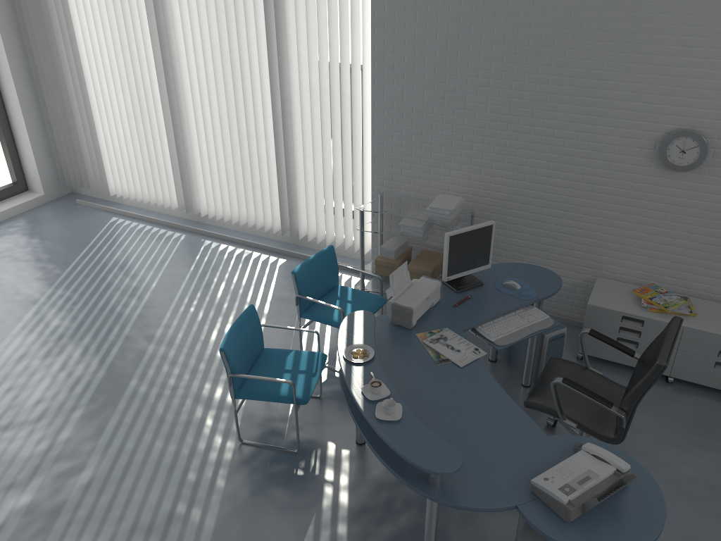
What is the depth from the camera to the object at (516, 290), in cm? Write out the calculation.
Opposite edges: (496, 281), (536, 295)
Real span parallel to the image plane ≈ 27.0 cm
Span in the image = √((536 - 496)² + (295 - 281)²) = 42 px
Focal length ≈ 620 px
Distance = focal length × real span / span in the image = 620 × 27.0 / 42 = 398.6 cm
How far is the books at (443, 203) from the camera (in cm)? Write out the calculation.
Opposite edges: (427, 208), (464, 199)
Real span parallel to the image plane ≈ 28.9 cm
Span in the image = √((464 - 427)² + (208 - 199)²) = 38 px
Distance = focal length × real span / span in the image = 620 × 28.9 / 38 = 471.5 cm
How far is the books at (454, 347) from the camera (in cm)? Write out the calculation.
Opposite edges: (422, 341), (486, 353)
Real span parallel to the image plane ≈ 35.5 cm
Span in the image = √((486 - 422)² + (353 - 341)²) = 65 px
Distance = focal length × real span / span in the image = 620 × 35.5 / 65 = 338.6 cm
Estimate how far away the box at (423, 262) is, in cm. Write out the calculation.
Opposite edges: (408, 264), (442, 264)
Real span parallel to the image plane ≈ 28.0 cm
Span in the image = 442 - 408 = 34 px
Distance = focal length × real span / span in the image = 620 × 28.0 / 34 = 510.6 cm
